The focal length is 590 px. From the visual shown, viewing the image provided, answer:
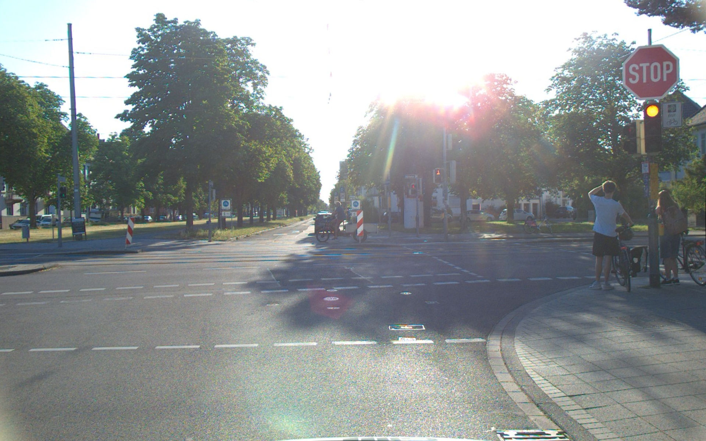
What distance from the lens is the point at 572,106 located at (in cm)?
3745

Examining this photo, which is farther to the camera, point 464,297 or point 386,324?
point 464,297

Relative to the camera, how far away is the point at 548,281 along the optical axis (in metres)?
12.3

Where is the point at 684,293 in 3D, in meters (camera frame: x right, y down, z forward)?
(5.15, 1.16, 9.40)

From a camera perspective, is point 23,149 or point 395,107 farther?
point 23,149

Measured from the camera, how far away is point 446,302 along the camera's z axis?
392 inches

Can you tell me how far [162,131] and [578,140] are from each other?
25.1 m

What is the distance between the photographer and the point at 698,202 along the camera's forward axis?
35.2 metres

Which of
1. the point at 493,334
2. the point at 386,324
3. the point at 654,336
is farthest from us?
the point at 386,324

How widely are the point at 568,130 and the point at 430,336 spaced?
29.3m

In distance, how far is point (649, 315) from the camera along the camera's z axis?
7889 millimetres

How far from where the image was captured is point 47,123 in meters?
59.3

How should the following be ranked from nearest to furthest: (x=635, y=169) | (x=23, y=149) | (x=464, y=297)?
(x=464, y=297) < (x=635, y=169) < (x=23, y=149)

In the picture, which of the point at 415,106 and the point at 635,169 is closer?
the point at 635,169

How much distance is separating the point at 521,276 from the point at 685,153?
2523 centimetres

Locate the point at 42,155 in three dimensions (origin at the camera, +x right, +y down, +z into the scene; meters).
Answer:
(-30.61, -5.68, 57.38)

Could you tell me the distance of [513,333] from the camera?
765cm

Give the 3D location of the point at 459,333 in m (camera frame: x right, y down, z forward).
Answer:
(1.29, 1.42, 7.58)

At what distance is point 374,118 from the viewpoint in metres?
47.6

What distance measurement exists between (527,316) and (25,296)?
9.24 m

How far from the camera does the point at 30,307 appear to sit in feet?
34.0

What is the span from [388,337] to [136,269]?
10445 millimetres

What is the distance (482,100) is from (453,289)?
930 inches
